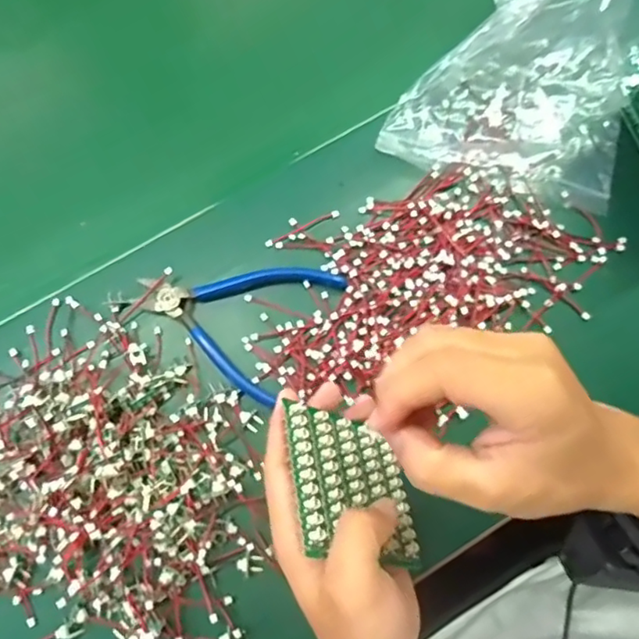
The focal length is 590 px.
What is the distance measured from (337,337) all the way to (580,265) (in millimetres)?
185

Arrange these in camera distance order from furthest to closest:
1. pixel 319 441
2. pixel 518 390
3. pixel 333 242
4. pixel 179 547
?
pixel 333 242
pixel 179 547
pixel 319 441
pixel 518 390

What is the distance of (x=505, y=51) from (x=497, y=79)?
2.6 centimetres

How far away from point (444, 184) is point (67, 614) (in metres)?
0.385

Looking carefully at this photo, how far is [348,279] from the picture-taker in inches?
16.34

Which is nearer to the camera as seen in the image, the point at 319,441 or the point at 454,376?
the point at 454,376

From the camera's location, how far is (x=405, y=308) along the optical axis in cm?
41.0

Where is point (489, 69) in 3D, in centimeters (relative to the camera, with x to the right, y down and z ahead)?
(13.2, -19.3, 45.2)

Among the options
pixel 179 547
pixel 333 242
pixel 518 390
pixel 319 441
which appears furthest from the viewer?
pixel 333 242

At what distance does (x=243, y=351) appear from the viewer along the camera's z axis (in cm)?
41.2

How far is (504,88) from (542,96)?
29mm

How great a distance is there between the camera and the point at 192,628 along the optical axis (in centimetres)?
37.0

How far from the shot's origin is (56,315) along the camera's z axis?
1.359ft

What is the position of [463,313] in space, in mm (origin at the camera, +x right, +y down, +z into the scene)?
(101, -4, 406)

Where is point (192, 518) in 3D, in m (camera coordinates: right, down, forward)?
(-0.081, 0.128, 0.379)

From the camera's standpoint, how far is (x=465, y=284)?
0.411 m

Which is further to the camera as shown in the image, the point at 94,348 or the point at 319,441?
the point at 94,348

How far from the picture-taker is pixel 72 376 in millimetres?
403

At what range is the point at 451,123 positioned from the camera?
44.7cm

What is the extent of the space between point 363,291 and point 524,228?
5.05 inches

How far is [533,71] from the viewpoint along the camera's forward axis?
1.474ft

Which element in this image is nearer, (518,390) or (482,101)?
(518,390)

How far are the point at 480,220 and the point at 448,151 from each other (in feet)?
0.188
